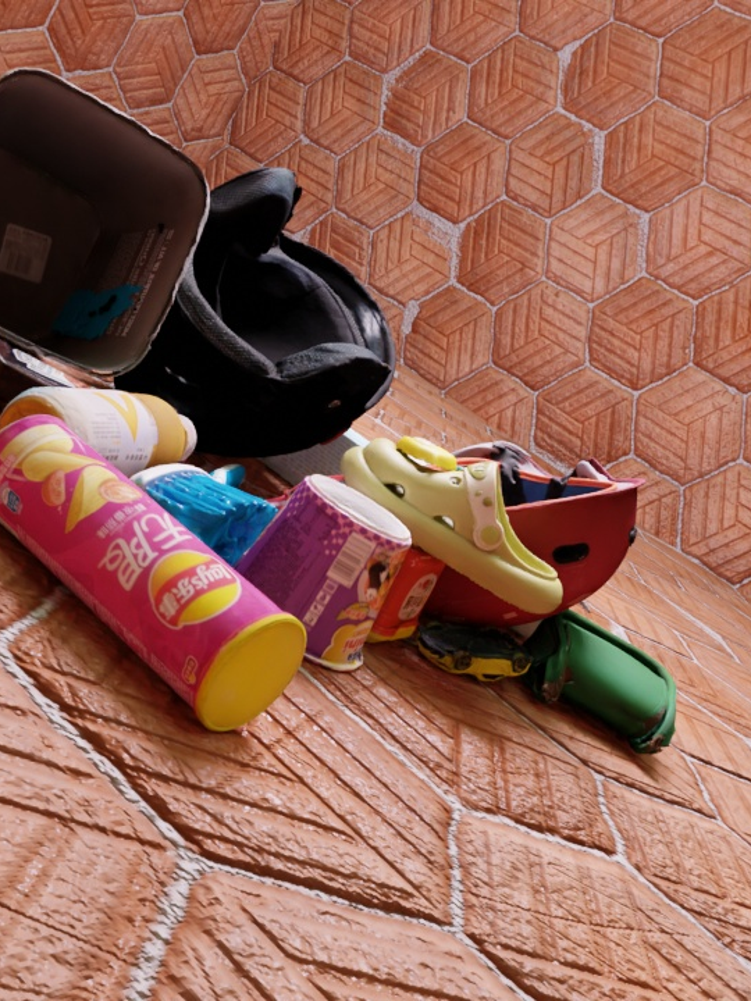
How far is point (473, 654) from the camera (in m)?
0.99
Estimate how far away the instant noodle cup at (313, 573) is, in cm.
86.4
